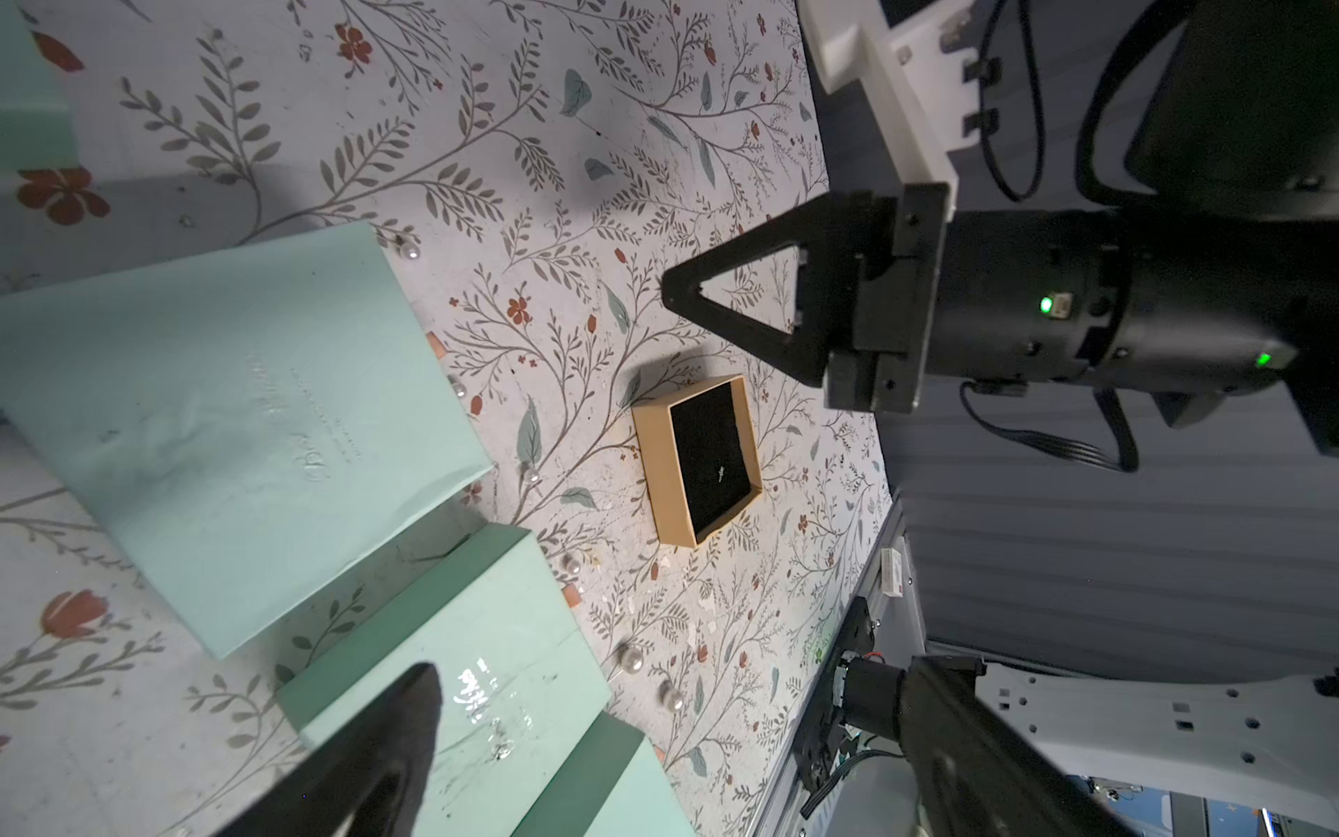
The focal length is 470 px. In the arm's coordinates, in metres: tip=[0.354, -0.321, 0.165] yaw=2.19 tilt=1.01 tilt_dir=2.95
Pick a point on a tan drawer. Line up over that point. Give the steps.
Tan drawer: at (696, 462)
Where the gripper would land: (420, 599)
Error right in the image ≈ 0.172 m
Error up in the image ≈ 0.055 m
Image right, in the arm's axes = (cos(yaw), sin(yaw)) = (cos(2.19), sin(2.19)) = (-0.580, 0.814)
Image up, in the arm's axes = (-sin(yaw), cos(yaw)) = (-0.814, -0.580)
Move = error right × image right + error up × image up = 0.172 × (-0.580, 0.814) + 0.055 × (-0.814, -0.580) = (-0.145, 0.108) m
Target = tip + move = (0.354, -0.321) + (-0.145, 0.108) = (0.209, -0.213) m
Distance to move = √((-0.145)² + 0.108²) = 0.181 m
Lined up already (within 0.02 m)? 0.181 ≥ 0.02, so no
